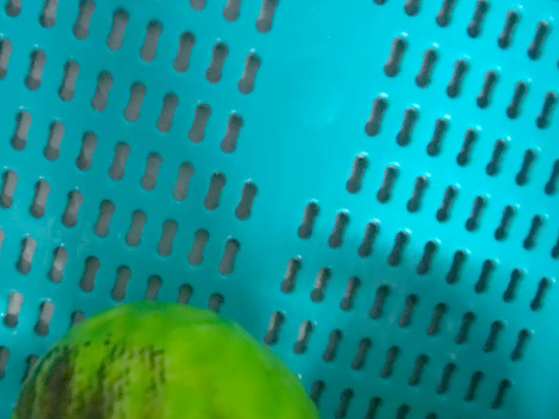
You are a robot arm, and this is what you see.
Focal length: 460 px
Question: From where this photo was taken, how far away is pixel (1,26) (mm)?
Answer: 102mm, roughly.

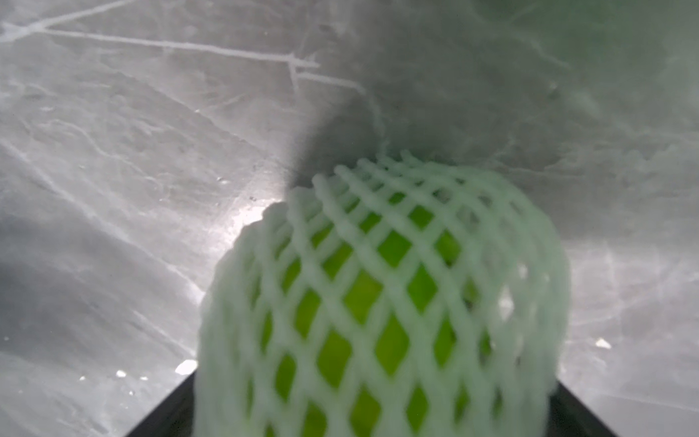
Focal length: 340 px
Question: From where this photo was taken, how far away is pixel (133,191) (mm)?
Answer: 128mm, roughly.

